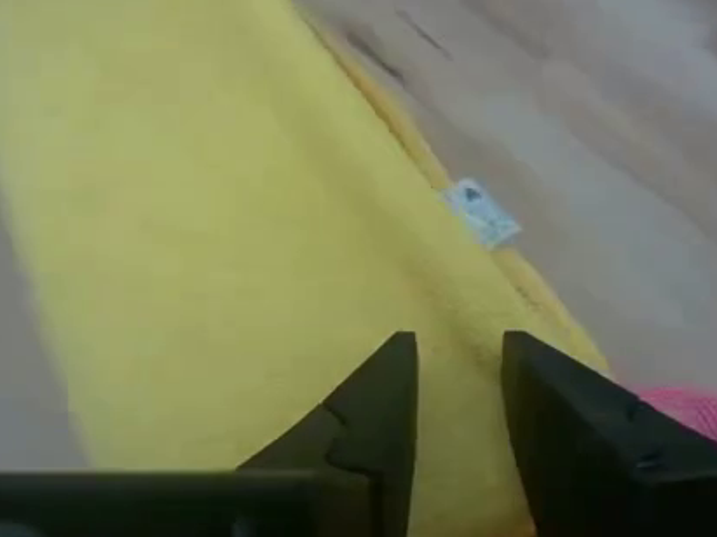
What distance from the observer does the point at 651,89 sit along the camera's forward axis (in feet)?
0.585

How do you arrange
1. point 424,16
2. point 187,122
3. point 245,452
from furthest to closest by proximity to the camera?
point 424,16 → point 187,122 → point 245,452

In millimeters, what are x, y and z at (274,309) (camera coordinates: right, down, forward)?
(-20, 10, 137)

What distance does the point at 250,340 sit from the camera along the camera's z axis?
0.133 meters

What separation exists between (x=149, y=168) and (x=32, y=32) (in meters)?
0.073

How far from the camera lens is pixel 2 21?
191 mm

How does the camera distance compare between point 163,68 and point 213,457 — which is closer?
point 213,457

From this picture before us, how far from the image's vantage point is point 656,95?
177mm

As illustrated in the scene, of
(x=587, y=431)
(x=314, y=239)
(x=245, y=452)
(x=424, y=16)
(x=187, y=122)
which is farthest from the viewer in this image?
(x=424, y=16)

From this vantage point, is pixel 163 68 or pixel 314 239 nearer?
pixel 314 239

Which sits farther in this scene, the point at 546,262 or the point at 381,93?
the point at 381,93

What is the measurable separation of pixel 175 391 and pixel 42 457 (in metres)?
0.032

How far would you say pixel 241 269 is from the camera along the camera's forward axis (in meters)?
0.143

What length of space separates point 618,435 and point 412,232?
0.278ft

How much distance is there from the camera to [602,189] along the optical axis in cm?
15.9

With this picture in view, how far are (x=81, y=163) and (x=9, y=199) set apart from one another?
21mm

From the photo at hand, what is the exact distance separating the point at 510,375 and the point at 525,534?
0.120 feet

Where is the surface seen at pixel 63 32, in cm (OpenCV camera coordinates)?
(-9.4, -7.6, 18.7)

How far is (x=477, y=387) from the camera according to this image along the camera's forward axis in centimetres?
12.4

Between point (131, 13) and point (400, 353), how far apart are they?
162mm

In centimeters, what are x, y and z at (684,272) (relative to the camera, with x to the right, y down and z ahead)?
(8.8, 0.1, 14.4)

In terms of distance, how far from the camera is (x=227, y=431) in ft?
0.404

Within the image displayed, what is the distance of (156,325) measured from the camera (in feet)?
0.450
